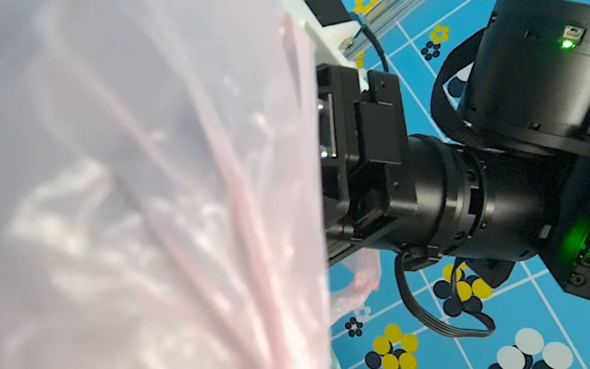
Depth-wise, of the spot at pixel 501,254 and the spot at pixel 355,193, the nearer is the spot at pixel 355,193.
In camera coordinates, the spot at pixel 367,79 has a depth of 8.0 inches.
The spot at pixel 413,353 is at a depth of 30.9 inches.
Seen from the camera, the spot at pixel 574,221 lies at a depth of 9.3 inches.
